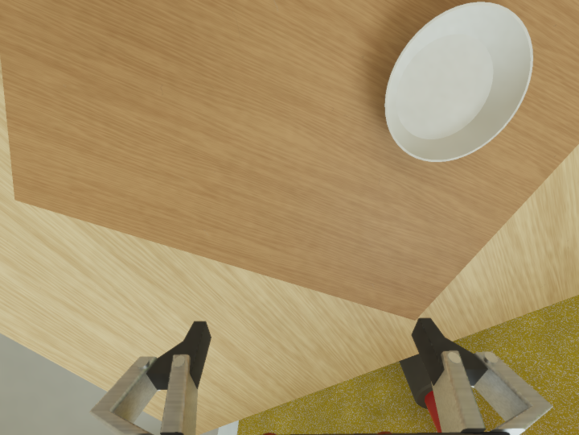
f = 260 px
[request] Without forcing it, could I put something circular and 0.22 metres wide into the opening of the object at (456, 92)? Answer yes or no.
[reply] no
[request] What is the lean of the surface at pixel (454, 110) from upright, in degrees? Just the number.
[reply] 90
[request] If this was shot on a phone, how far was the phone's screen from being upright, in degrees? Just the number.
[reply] 61
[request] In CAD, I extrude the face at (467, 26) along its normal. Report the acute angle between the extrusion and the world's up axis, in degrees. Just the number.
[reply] 50
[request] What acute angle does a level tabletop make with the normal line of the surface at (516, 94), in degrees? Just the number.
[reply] 33
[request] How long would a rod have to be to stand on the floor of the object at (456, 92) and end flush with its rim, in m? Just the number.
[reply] 0.02
